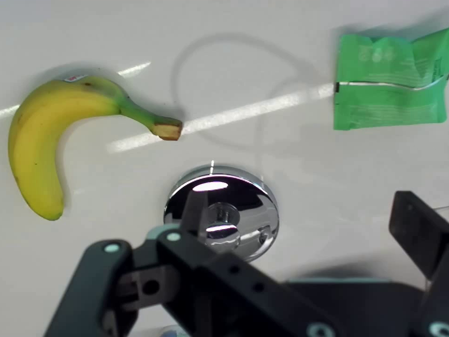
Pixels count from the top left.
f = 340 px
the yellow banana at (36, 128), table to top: 3.5 cm.
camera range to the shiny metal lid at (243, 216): 37.1 cm.
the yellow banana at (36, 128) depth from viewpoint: 31.1 cm.
